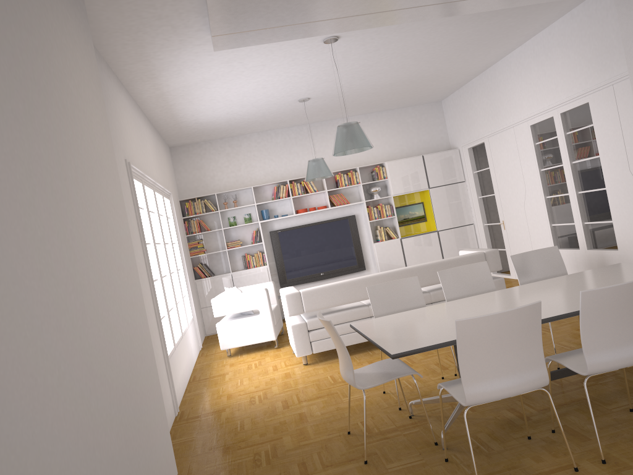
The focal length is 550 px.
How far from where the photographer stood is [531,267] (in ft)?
16.3

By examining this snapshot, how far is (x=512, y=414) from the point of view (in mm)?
3774

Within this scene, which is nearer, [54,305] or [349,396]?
[54,305]

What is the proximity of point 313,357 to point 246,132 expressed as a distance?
5066 mm

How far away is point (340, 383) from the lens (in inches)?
209

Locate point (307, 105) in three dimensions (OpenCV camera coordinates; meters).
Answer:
(-0.15, -1.96, 8.93)

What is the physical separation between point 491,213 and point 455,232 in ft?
2.54

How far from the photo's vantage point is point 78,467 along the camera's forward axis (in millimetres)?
2037

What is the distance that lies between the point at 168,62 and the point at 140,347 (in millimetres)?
3331

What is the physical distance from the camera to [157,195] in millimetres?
7464

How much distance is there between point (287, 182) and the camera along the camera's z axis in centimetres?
1024

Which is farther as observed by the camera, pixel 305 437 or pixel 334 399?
pixel 334 399

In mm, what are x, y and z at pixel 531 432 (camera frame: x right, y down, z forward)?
(1346, 1294, 3435)

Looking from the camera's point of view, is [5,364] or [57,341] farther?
[57,341]

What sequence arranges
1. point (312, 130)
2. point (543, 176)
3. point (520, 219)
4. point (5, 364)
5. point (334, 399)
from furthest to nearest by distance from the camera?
point (312, 130)
point (520, 219)
point (543, 176)
point (334, 399)
point (5, 364)

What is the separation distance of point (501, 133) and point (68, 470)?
8.28 meters

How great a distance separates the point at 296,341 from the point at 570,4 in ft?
16.6

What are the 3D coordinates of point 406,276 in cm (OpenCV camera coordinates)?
(105, 58, 638)

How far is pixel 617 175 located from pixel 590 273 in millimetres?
2548

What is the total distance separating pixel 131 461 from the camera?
2.77m

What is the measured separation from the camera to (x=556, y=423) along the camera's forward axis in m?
3.50

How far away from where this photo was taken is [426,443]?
11.8ft

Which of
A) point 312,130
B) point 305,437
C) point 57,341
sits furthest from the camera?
point 312,130
